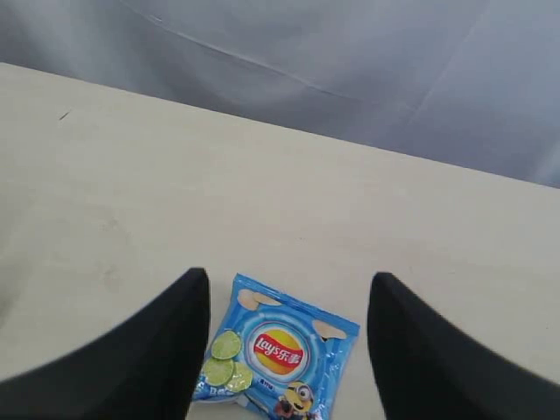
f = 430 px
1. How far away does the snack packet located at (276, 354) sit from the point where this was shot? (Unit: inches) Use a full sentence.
Seen from the camera, the snack packet located at (276, 354) lies at a depth of 14.9 inches.
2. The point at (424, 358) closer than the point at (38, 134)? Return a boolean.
true
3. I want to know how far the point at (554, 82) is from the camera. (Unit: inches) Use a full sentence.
The point at (554, 82) has a depth from the camera of 31.6 inches.
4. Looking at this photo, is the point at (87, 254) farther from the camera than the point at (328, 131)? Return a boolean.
false
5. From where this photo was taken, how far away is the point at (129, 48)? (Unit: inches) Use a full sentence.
By my estimate, the point at (129, 48) is 36.4 inches from the camera.
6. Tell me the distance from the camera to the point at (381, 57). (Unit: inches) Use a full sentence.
The range from the camera to the point at (381, 57) is 33.0 inches.
